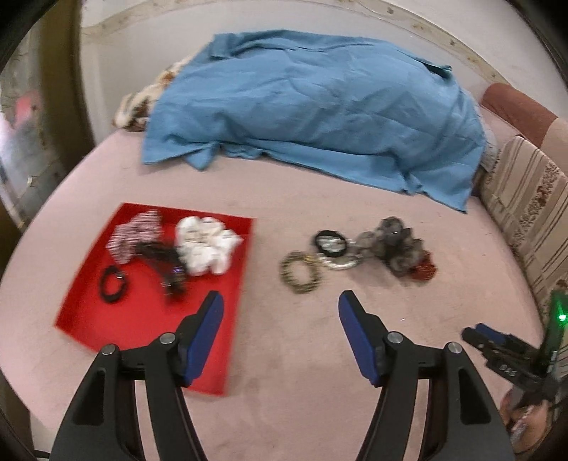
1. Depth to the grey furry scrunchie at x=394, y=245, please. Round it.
The depth is 11 in.
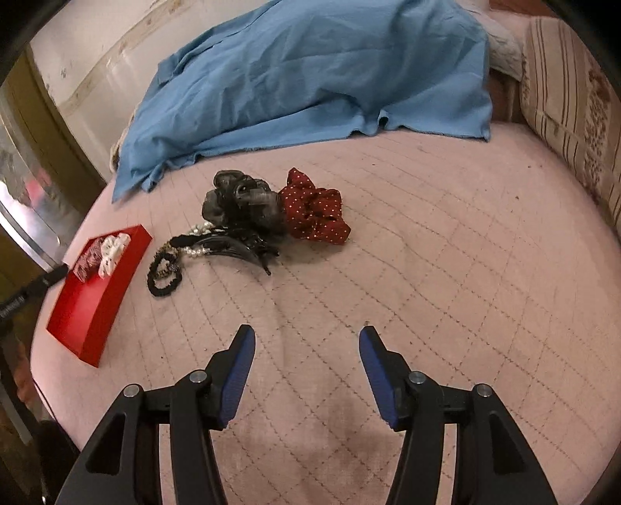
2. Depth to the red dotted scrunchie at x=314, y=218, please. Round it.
The depth is 9 in.
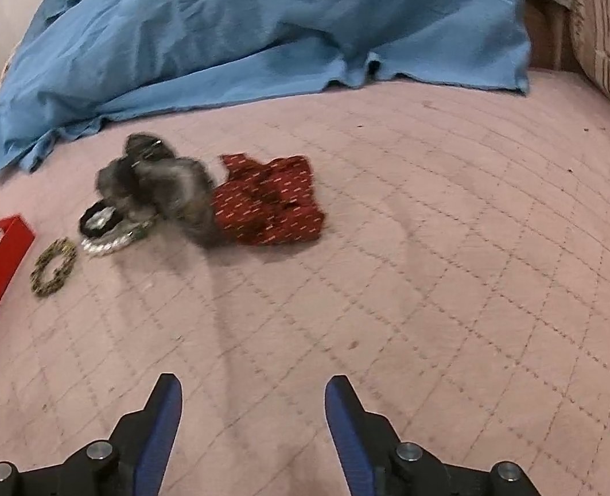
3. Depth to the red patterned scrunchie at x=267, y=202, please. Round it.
The depth is 9 in.
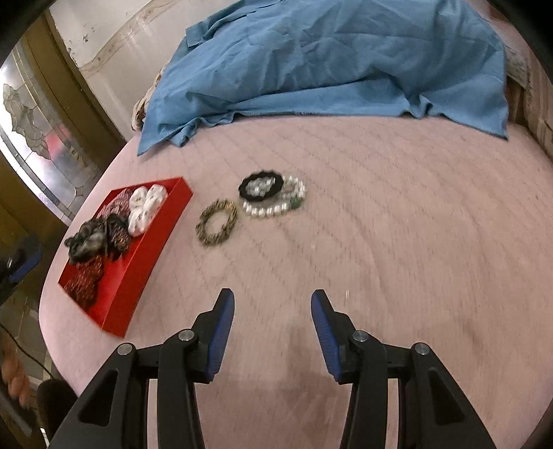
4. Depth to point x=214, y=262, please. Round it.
The depth is 9 in.
